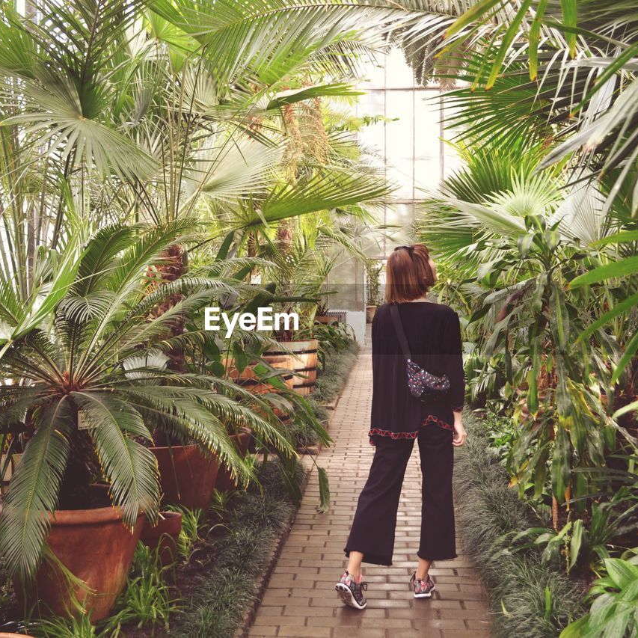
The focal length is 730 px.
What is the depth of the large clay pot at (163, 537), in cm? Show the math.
Edges: (166, 511), (166, 565)
Actual size ≈ 24.9 cm
Size in pixels = 565 − 511 = 54 px
Distance = focal length × actual size ÷ size in pixels = 730 × 24.9 ÷ 54 = 336.6 cm
